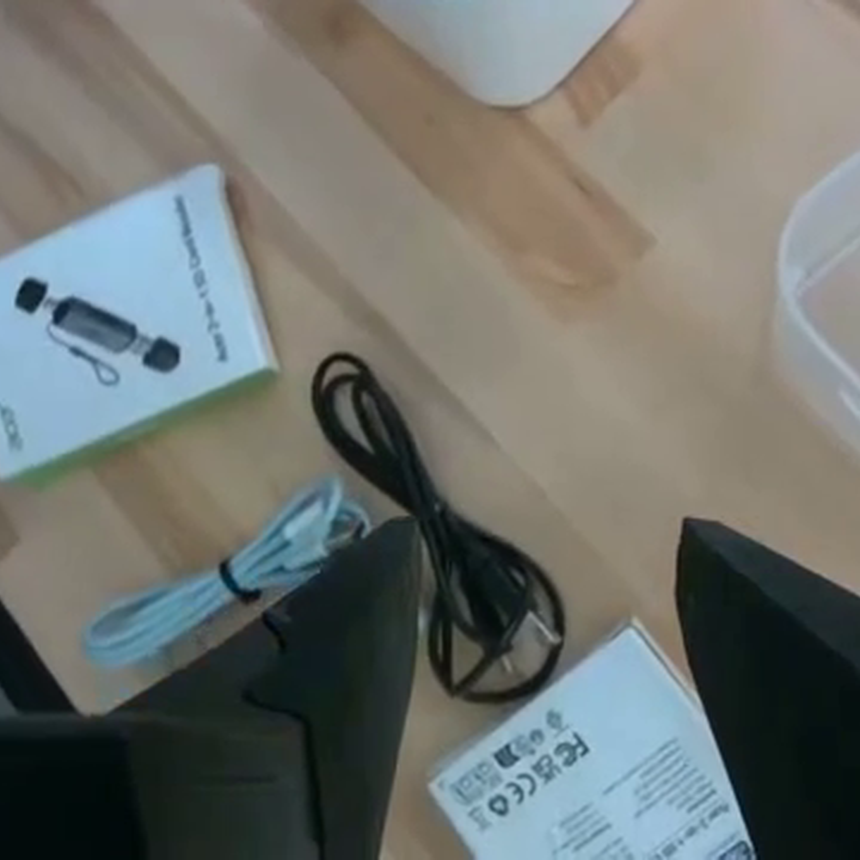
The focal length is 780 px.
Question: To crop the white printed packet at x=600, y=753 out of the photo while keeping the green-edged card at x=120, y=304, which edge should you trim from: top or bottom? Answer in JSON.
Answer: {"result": "bottom"}

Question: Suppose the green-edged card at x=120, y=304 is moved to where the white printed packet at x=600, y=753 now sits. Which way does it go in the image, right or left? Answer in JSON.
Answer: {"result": "right"}

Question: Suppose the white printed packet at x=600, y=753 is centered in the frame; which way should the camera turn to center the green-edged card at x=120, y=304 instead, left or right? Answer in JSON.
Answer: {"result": "left"}

